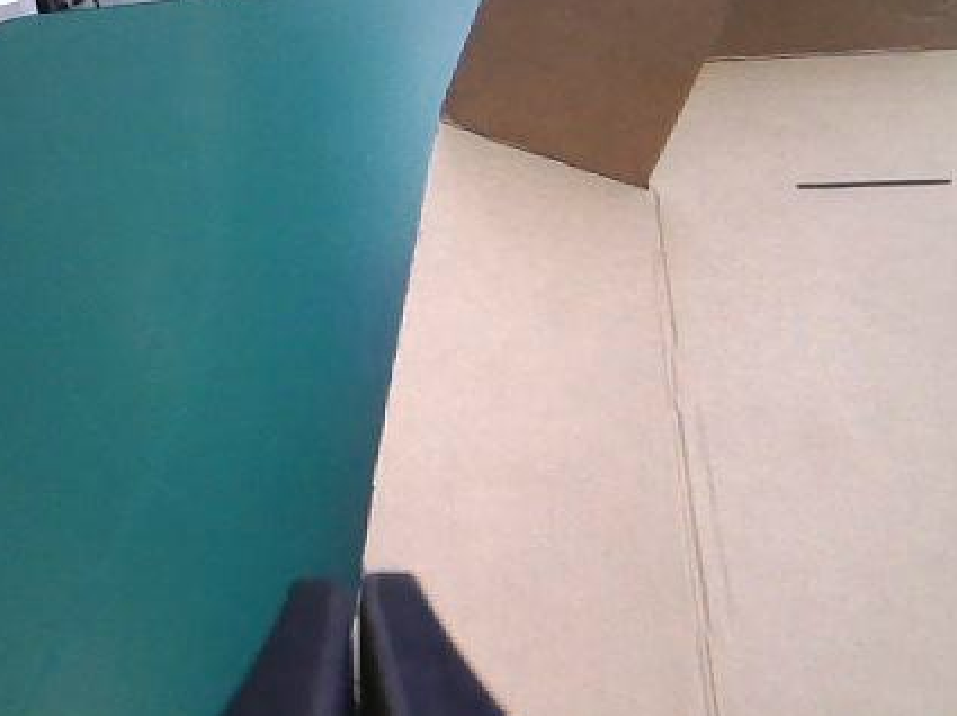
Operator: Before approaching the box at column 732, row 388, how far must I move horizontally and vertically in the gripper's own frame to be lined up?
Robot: It's 13.8 cm right and 7.4 cm down in the gripper's frame.
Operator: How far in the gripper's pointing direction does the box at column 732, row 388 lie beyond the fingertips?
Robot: It's 26.0 cm.
